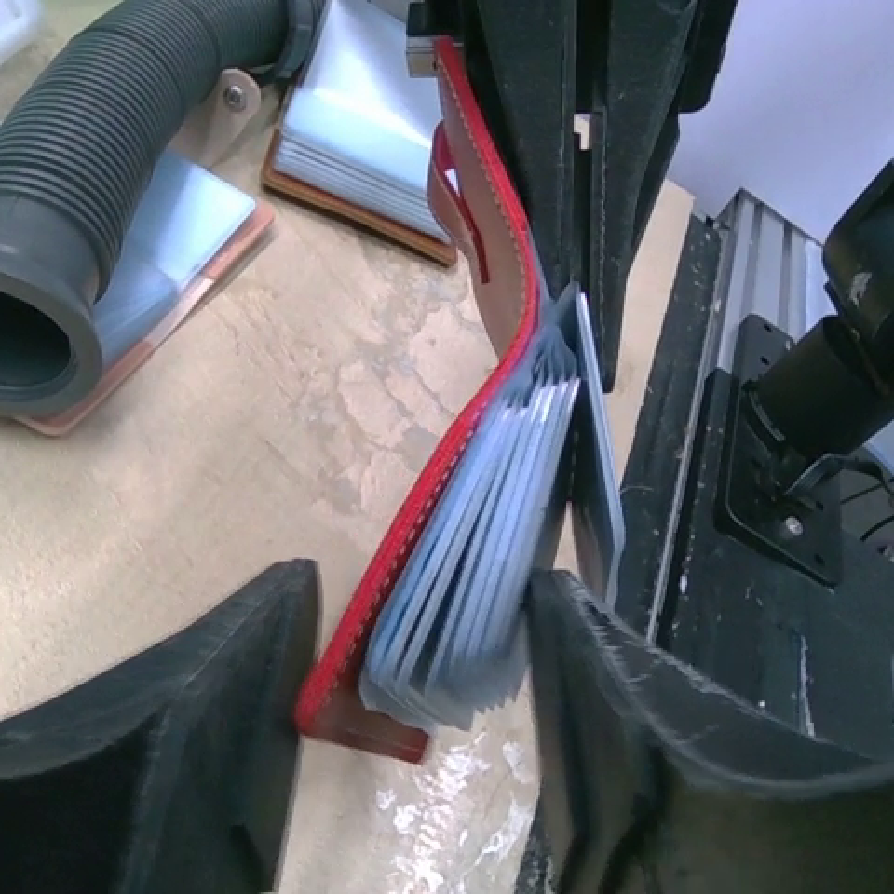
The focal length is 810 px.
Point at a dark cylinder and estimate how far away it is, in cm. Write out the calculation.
Pixel: (826, 408)
Edges: (789, 351), (864, 442)
Size in pixels = sqrt((864 - 789)^2 + (442 - 351)^2) = 118 px
Real size: about 5.9 cm
Distance from the camera = focal length * real size / size in pixels = 810 * 5.9 / 118 = 40.5 cm
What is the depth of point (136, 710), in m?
0.080
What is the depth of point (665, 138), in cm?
16.9
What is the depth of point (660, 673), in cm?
9.2
